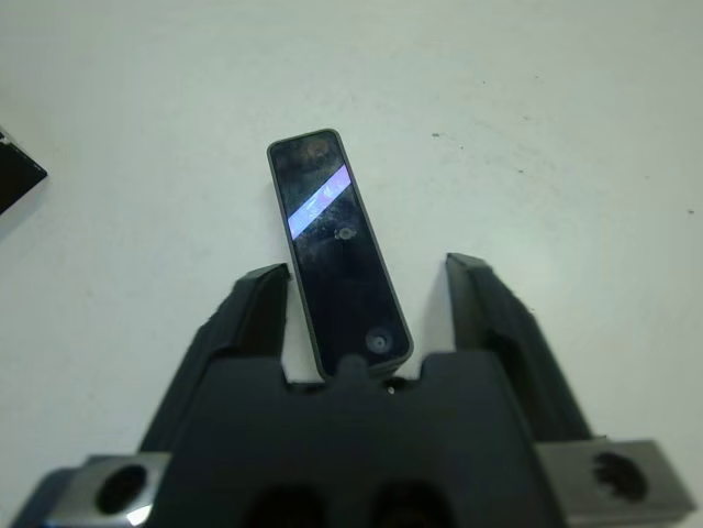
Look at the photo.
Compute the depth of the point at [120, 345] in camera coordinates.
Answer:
11.3 centimetres.
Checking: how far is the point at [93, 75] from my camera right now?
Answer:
16.5 centimetres.
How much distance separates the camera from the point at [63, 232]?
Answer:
13.1 centimetres.
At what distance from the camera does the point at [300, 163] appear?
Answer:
11.2 centimetres.
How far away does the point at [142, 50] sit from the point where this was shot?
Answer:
16.9 centimetres.
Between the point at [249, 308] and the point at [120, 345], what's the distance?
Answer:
6.5 centimetres.
